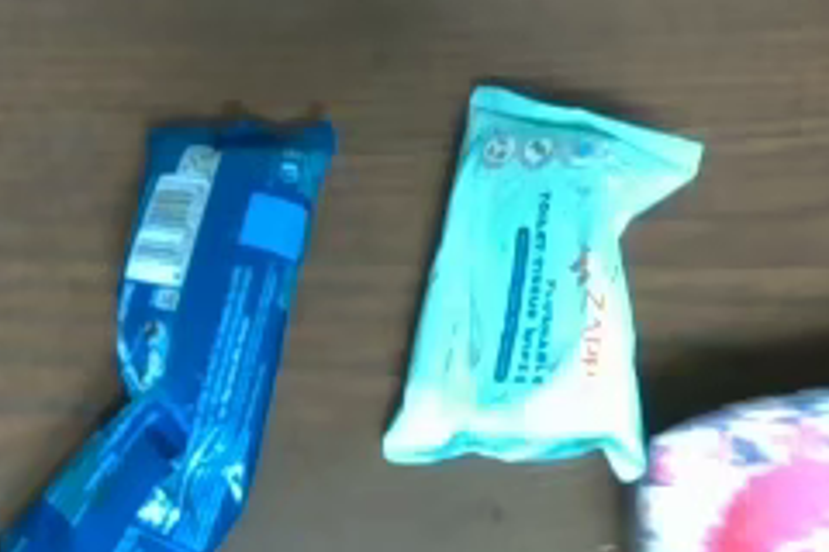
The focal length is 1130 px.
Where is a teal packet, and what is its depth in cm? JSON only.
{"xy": [519, 388], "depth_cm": 34.2}
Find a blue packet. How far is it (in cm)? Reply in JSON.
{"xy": [129, 519], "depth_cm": 30.8}
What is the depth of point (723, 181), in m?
0.42
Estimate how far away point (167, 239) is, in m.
0.33
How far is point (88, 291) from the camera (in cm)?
35.6
